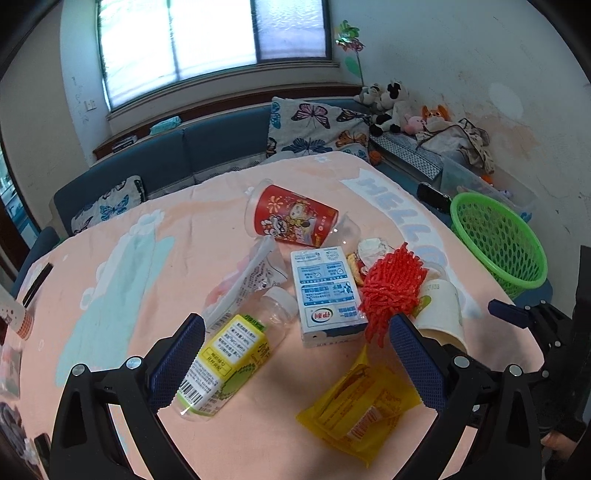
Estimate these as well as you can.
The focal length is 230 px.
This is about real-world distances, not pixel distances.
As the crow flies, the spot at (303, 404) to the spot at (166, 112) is 1.973 metres.
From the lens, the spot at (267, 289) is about 0.233 metres away.
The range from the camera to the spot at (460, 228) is 0.316 metres.
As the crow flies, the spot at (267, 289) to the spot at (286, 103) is 1.137 metres.
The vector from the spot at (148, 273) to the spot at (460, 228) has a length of 0.532 metres.
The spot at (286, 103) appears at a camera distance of 1.021 metres.
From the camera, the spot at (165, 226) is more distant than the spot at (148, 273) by 0.080 metres.
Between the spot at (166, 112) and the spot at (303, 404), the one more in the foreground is the spot at (303, 404).
